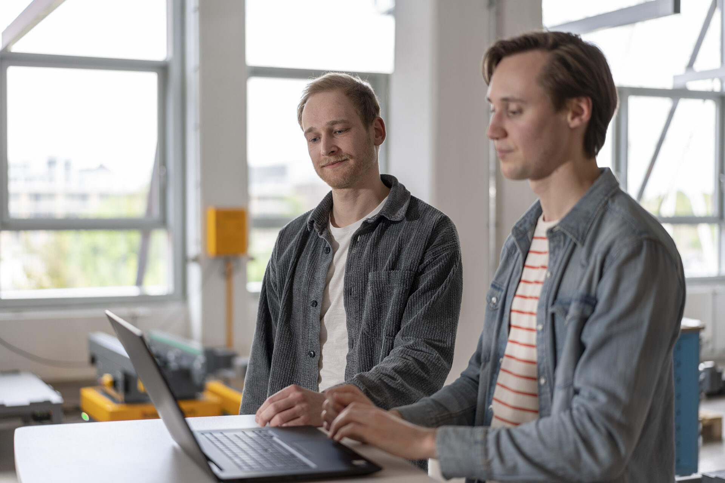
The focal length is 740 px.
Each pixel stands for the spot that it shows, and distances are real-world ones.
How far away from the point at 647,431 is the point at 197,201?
4825 mm

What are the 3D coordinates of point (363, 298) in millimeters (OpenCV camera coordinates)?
(3, 142, 1864)

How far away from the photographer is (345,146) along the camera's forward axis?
1910 millimetres

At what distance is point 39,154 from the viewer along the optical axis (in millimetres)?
5625

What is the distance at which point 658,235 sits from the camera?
1.11m

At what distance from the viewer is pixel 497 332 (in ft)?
4.51

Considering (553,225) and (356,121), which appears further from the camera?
(356,121)

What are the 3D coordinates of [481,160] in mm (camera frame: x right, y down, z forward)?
(730, -494, 4562)

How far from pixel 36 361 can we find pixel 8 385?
33.7 inches

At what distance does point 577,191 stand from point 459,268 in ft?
2.07

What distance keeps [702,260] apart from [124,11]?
20.3ft

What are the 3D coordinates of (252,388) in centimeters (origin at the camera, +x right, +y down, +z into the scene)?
(-30, 40, 205)

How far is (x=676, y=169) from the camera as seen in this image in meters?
7.74

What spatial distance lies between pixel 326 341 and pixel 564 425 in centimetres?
93

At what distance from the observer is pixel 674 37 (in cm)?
755

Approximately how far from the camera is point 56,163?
567cm

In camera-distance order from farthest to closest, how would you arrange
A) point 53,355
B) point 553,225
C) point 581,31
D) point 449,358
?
point 53,355 → point 581,31 → point 449,358 → point 553,225

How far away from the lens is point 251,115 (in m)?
6.14

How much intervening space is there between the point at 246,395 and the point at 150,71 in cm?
446

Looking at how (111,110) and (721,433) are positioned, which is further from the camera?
(111,110)

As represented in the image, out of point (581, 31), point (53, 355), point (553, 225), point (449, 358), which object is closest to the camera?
point (553, 225)

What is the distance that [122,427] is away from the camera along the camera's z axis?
1.46 m

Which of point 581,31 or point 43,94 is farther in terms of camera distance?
point 43,94
